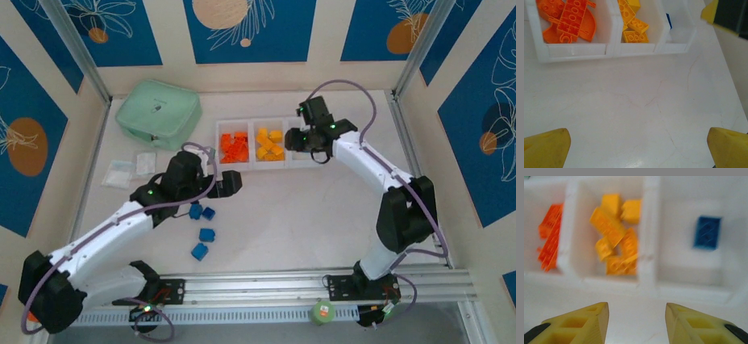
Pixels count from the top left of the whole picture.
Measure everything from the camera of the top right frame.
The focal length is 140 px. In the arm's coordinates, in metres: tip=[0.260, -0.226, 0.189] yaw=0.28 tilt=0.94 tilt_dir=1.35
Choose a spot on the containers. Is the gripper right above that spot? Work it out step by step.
Containers: pixel (580, 50)
Where the gripper would land: (582, 133)
Gap right in the picture ≈ -0.028 m
Gap up in the picture ≈ 0.128 m
Picture right, in the arm's axes = (cos(yaw), sin(yaw)) = (cos(0.28), sin(0.28)) = (0.961, 0.276)
Picture up, in the arm's axes = (-sin(yaw), cos(yaw)) = (-0.276, 0.961)
Move = gap right * picture right + gap up * picture up = -0.028 * (0.961, 0.276) + 0.128 * (-0.276, 0.961) = (-0.062, 0.115) m
Goal = tip + move = (0.260, -0.226) + (-0.062, 0.115) = (0.198, -0.111) m
Distance to move = sqrt((-0.062)^2 + 0.115^2) = 0.131 m
Lined up (within 0.02 m)? 0.131 >= 0.02, so no
